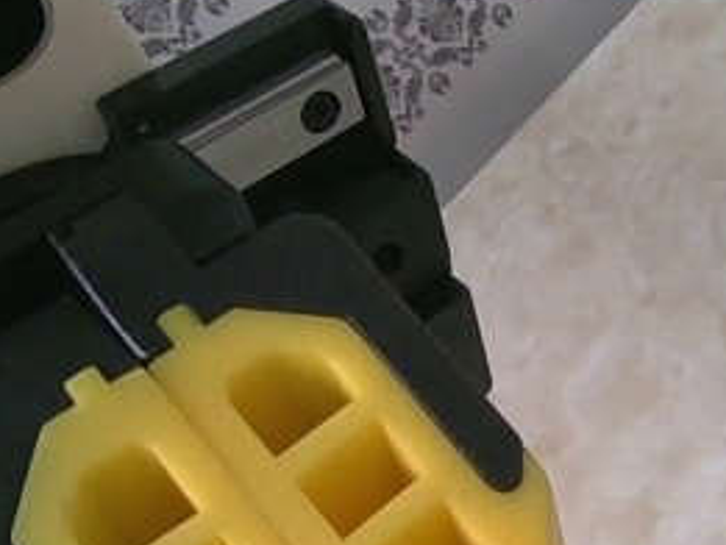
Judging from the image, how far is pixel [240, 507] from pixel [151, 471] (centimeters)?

Just about 1.1 cm.

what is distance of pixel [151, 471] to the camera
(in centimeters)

11.4 cm from the camera.

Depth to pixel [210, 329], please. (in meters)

Roughly 0.120 m from the viewpoint.

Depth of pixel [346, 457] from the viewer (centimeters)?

11.3 cm, roughly.

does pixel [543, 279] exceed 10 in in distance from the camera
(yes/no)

yes

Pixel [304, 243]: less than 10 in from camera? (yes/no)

yes

